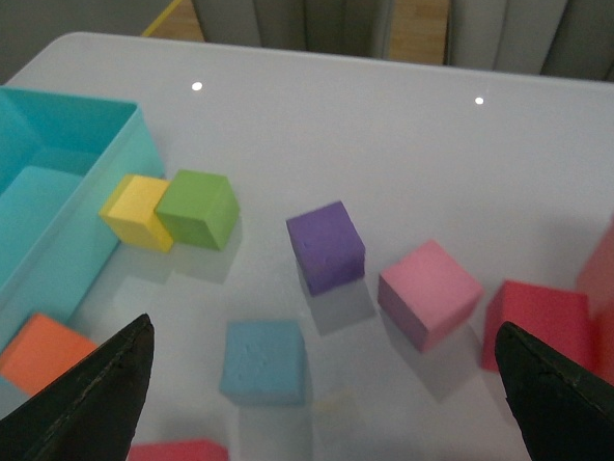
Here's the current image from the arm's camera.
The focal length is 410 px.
**Question:** How far left or right, up or down, and forward or back must the fingertips move to reach the blue block located at x=263, y=362?
[a] 3cm right, then 18cm up, then 16cm forward
[b] 3cm left, then 18cm up, then 16cm forward
[c] 3cm left, then 18cm down, then 16cm forward
[d] 3cm right, then 18cm down, then 16cm forward
**Answer:** c

